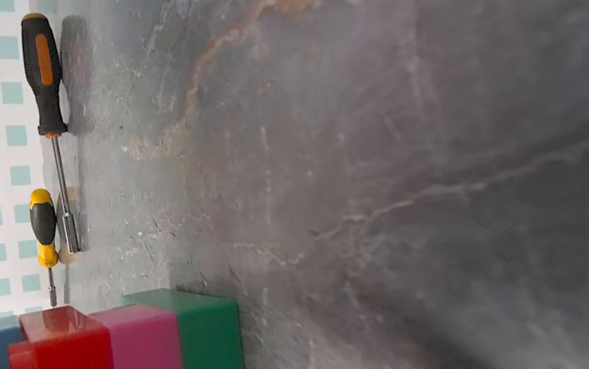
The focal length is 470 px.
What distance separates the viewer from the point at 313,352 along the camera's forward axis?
0.104m

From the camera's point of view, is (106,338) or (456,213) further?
(106,338)

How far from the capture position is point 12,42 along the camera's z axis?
633 mm

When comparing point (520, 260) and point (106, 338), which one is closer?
point (520, 260)

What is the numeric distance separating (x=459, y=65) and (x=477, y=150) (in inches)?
0.44

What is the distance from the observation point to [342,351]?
96 millimetres

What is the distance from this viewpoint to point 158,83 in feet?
0.583

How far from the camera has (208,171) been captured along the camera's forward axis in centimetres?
14.5

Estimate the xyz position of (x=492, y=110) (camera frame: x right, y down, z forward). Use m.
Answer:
(0.024, -0.008, 0.069)

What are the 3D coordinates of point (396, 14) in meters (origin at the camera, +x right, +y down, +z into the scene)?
(0.014, -0.024, 0.082)

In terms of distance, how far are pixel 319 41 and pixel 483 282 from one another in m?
0.052

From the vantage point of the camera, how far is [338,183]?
0.311 feet

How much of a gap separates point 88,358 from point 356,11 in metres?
0.096

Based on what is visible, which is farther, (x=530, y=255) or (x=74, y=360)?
(x=74, y=360)

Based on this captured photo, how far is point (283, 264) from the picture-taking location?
0.112 m

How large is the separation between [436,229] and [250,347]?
71mm

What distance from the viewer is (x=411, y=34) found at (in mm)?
79

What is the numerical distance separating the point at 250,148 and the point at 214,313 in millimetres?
45

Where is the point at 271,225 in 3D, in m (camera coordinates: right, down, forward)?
(-0.007, 0.010, 0.116)

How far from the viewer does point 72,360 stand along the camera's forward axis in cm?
10.8

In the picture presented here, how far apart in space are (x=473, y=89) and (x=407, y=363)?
41 millimetres
